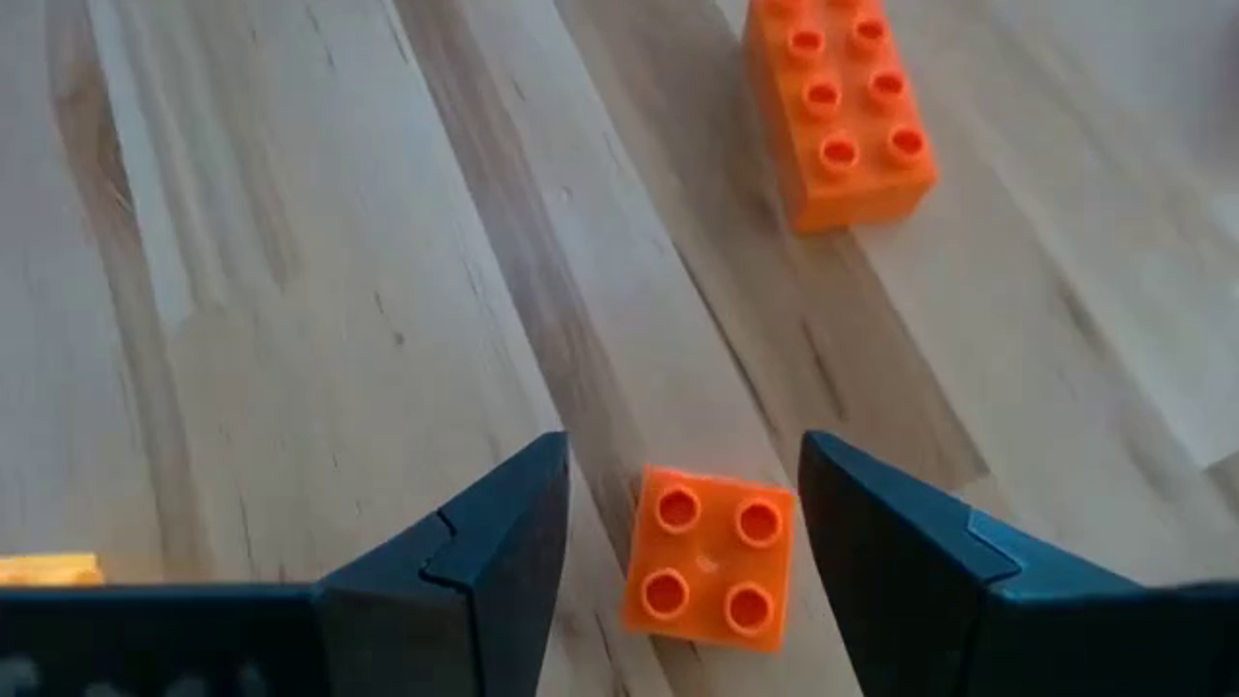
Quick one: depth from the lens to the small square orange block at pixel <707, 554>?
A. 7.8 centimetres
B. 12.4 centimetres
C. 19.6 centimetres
B. 12.4 centimetres
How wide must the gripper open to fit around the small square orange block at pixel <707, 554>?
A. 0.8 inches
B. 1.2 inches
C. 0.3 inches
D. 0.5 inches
B. 1.2 inches
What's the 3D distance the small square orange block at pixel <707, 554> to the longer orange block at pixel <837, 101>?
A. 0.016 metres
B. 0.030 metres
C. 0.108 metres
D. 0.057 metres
C. 0.108 metres
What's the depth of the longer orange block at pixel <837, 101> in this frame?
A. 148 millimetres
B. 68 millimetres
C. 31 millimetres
A. 148 millimetres
